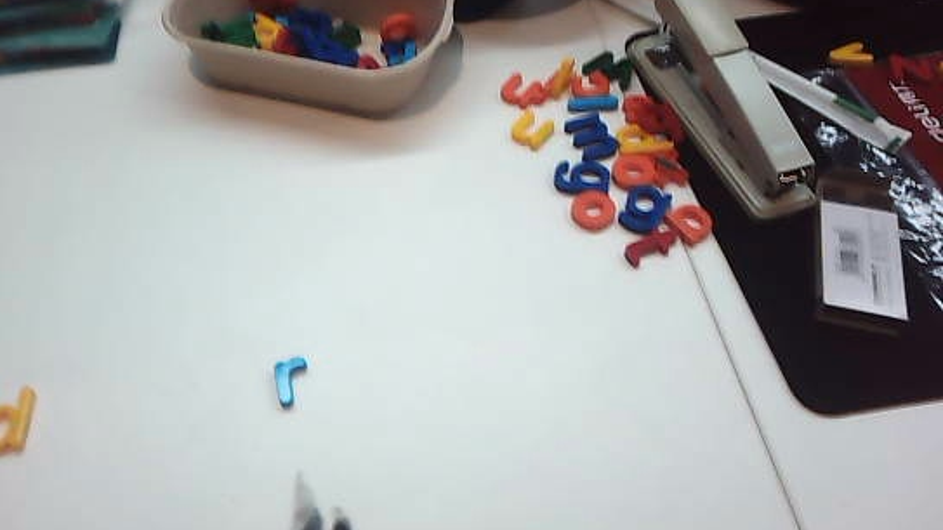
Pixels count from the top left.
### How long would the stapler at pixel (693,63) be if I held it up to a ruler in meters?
0.154

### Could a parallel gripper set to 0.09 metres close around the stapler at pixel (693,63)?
yep

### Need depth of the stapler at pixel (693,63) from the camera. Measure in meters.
0.473

